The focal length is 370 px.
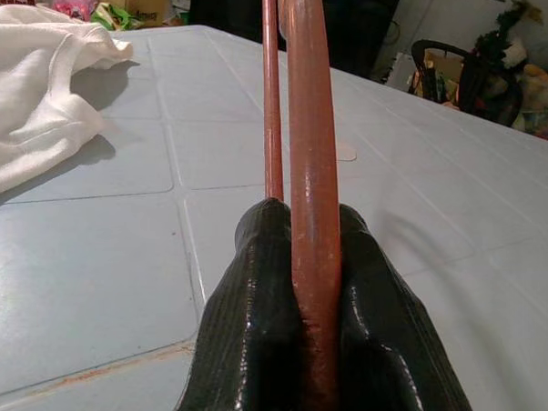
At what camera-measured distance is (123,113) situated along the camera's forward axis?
12.74 inches

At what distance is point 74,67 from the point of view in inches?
12.44

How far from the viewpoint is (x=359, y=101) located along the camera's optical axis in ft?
1.83

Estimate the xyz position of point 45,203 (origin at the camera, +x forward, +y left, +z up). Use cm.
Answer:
(20.6, 12.8, 0.1)

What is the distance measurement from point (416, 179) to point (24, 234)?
1.086 ft

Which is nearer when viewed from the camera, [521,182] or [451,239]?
[451,239]

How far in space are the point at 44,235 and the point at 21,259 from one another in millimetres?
18

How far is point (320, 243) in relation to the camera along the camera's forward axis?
0.06 meters

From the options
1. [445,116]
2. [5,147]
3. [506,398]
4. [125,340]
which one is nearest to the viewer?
[125,340]

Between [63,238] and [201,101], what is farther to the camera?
[201,101]

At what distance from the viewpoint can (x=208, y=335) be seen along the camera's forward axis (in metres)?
0.06

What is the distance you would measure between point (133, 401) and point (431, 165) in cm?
38.0

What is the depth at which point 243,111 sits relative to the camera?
15.77 inches

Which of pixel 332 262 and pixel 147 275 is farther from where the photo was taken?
pixel 147 275

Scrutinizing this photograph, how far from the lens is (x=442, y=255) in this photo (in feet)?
0.89

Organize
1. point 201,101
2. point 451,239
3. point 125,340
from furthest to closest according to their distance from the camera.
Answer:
point 201,101 → point 451,239 → point 125,340

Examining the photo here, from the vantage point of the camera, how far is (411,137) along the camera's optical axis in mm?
480

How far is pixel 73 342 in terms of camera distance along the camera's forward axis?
5.84 inches

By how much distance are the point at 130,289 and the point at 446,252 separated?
0.22 metres

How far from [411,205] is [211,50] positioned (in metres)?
0.42

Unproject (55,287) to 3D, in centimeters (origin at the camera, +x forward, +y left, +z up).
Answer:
(16.5, 9.8, -3.7)

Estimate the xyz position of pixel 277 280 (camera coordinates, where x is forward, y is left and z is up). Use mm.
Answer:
(60, -1, -12)

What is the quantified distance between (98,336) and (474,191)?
0.38 metres
